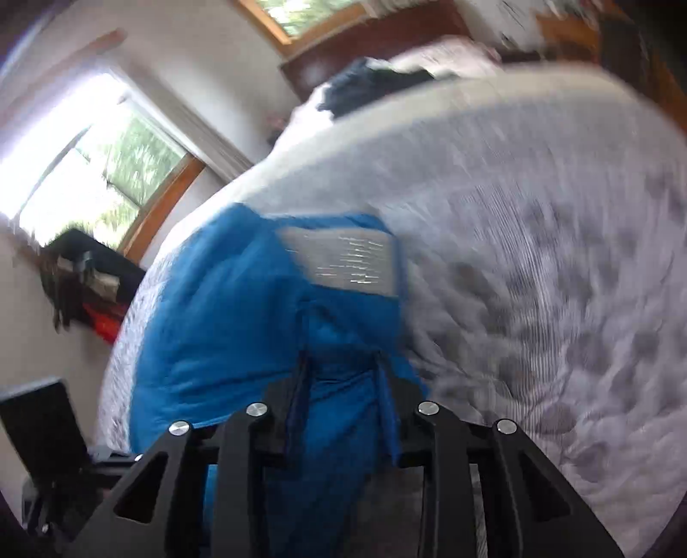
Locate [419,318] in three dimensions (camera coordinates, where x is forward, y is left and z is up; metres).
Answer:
(0.162, -0.048, -0.018)

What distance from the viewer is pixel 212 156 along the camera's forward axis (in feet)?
5.75

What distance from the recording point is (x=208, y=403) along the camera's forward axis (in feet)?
0.33

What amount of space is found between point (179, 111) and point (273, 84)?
1177mm

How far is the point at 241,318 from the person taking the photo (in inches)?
4.48

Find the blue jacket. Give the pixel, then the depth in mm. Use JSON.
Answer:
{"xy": [241, 309], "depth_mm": 114}

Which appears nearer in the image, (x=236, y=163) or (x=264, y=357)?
(x=264, y=357)

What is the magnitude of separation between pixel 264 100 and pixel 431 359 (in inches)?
126.48

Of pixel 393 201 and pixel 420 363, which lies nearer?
pixel 420 363

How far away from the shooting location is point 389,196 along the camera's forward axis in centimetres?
23.8

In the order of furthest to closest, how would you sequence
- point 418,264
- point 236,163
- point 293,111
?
1. point 293,111
2. point 236,163
3. point 418,264

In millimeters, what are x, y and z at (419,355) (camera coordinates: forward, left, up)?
(150, -46, -39)

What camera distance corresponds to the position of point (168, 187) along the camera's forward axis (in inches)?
62.53

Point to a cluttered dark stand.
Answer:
(89,279)

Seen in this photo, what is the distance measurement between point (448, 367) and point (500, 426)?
7.4 cm

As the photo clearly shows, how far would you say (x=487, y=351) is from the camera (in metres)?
0.13

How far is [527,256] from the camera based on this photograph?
136mm

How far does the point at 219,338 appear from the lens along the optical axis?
0.11 meters

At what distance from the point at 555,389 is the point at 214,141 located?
7.908 feet
